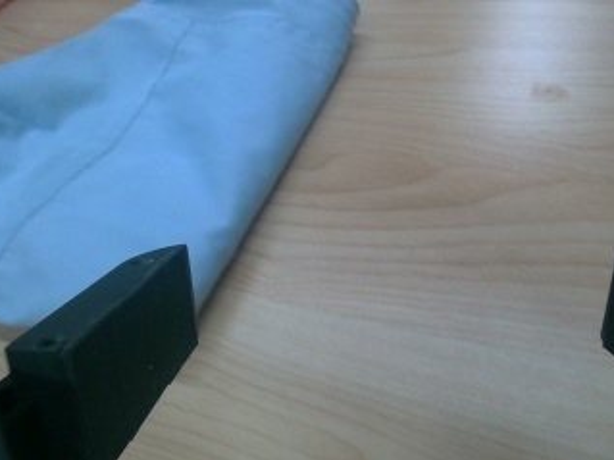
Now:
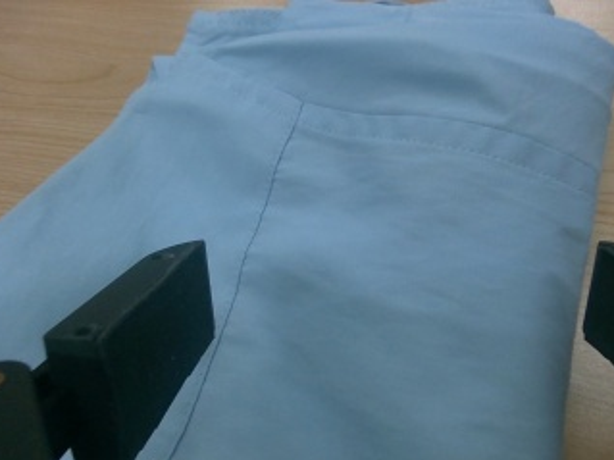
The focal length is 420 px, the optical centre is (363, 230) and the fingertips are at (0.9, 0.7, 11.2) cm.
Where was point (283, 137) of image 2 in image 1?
[181, 34]
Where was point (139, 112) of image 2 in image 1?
[108, 24]
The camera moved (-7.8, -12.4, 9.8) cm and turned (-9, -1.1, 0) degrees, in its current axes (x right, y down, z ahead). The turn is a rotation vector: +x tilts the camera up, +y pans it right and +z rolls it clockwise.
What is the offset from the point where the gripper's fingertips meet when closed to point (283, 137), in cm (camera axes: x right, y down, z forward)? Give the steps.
Match in image 1: (181, 34)
Lens distortion: small
Without the rotation = (181, 34) rotated by (9, 1.1, 0) degrees = (174, -51)
Parallax in y = -51 - 137 = -188 px
Pixels from centre = -51 - 230 = -281 px
Depth = (focal length * move down - pixels from centre * move ahead) / parallax = (420 * (-12.4) - (-281) * 9.8) / (-188) = (-5208 - (-2753.8)) / (-188) = -2454.2 / (-188) = 13.1 cm
Right of the camera = (x - centre x) * depth / focal length = (283 - 363) * 13.1 / 420 = -2.5 cm
Down from the camera = (y - centre y) * depth / focal length = (137 - 230) * 13.1 / 420 = -2.9 cm
Offset = (right, down, depth) - fingertips = (-2.5, -2.9, 13.1) - (0.9, 0.7, 11.2) = (-3.4, -3.6, 1.9) cm
Between the fingers? no
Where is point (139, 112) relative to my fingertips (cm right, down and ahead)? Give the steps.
Match in image 1: (108, 24)
Lens distortion: small
Without the rotation = (108, 24) rotated by (9, 1.1, 0) degrees = (95, -62)
Parallax in y = -62 - 112 = -174 px
Pixels from centre = -62 - 230 = -292 px
Depth = (focal length * move down - pixels from centre * move ahead) / parallax = (420 * (-12.4) - (-292) * 9.8) / (-174) = (-5208 - (-2861.6)) / (-174) = -2346.4 / (-174) = 13.5 cm
Right of the camera = (x - centre x) * depth / focal length = (139 - 363) * 13.5 / 420 = -7.2 cm
Down from the camera = (y - centre y) * depth / focal length = (112 - 230) * 13.5 / 420 = -3.8 cm
Offset = (right, down, depth) - fingertips = (-7.2, -3.8, 13.5) - (0.9, 0.7, 11.2) = (-8.1, -4.5, 2.3) cm
Between the fingers? no
